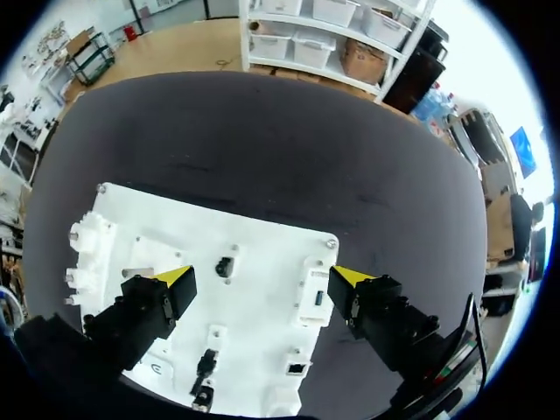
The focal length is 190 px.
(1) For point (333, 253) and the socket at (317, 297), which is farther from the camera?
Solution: Point (333, 253).
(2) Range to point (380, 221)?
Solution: 18.1 cm.
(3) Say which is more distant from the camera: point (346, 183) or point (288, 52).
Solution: Point (288, 52).
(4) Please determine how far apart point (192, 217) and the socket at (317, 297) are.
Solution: 13.1 cm.
